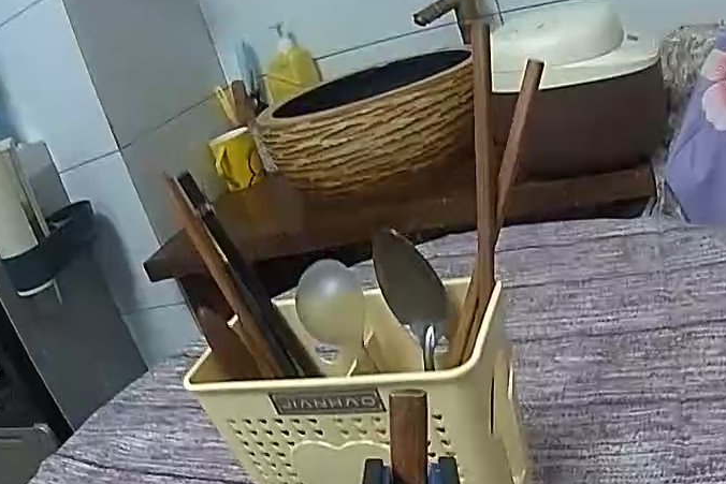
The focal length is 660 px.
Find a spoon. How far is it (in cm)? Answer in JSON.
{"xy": [415, 293], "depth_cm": 29.6}
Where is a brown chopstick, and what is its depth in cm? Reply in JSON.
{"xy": [408, 414], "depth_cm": 12.8}
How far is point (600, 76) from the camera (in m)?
0.698
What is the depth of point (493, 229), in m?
0.282
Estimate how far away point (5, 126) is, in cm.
99.0
